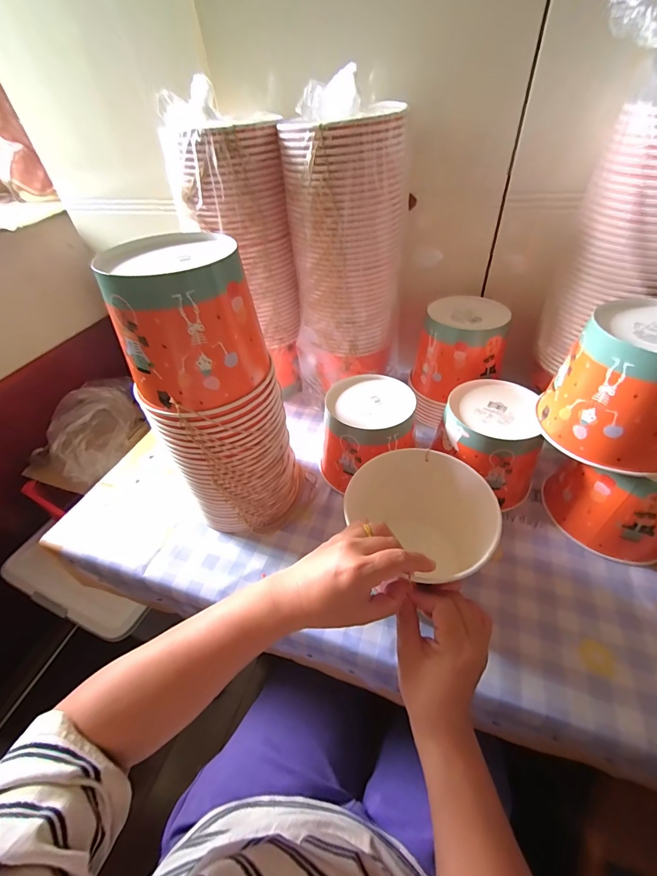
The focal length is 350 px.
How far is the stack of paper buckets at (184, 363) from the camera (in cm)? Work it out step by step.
Opposite edges: (159, 234), (257, 531)
Real span ≈ 39.5 cm
Apparent span = sqrt((257 - 159)^2 + (531 - 234)^2) = 313 px
Distance from the camera = focal length * real span / apparent span = 350 * 39.5 / 313 = 44.2 cm
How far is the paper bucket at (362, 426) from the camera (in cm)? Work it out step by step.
Opposite edges: (343, 379), (343, 493)
Real span ≈ 17.7 cm
Apparent span = 493 - 379 = 114 px
Distance from the camera = focal length * real span / apparent span = 350 * 17.7 / 114 = 54.3 cm
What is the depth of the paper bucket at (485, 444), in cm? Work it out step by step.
Opposite edges: (503, 380), (503, 511)
Real span ≈ 19.4 cm
Apparent span = 511 - 380 = 131 px
Distance from the camera = focal length * real span / apparent span = 350 * 19.4 / 131 = 51.8 cm
